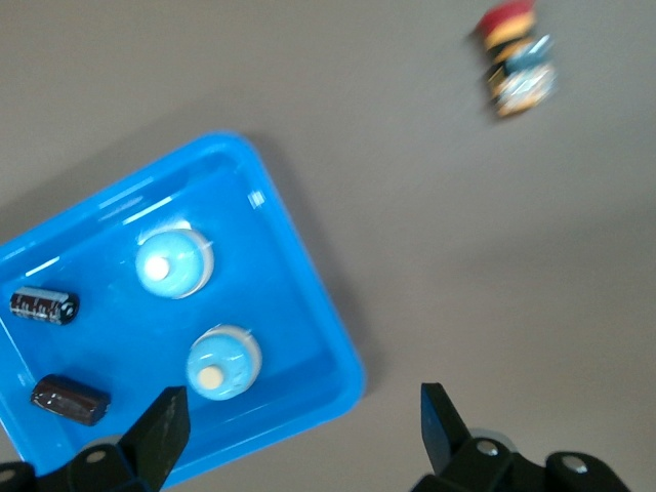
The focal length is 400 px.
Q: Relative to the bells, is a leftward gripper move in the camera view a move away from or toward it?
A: Toward
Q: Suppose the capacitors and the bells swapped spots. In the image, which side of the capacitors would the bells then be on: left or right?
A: Left
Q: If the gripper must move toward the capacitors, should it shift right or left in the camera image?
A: Left
